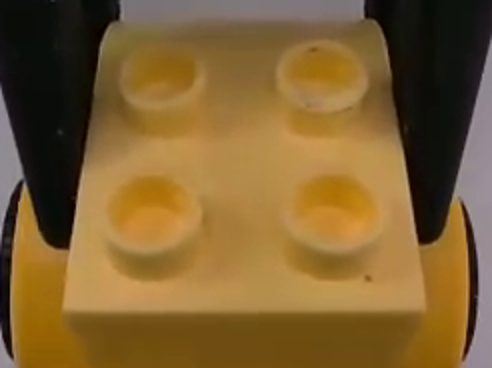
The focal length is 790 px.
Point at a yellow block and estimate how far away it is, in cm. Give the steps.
Pixel: (247, 259)
Opposite edges: (76, 208), (410, 205)
Apparent size = √((410 - 76)² + (208 - 205)²) = 334 px
Actual size ≈ 3.2 cm
Depth = focal length · actual size / apparent size = 790 · 3.2 / 334 = 7.6 cm
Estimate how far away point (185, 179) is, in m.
0.076
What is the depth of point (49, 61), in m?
0.073
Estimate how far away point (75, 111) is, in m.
0.076
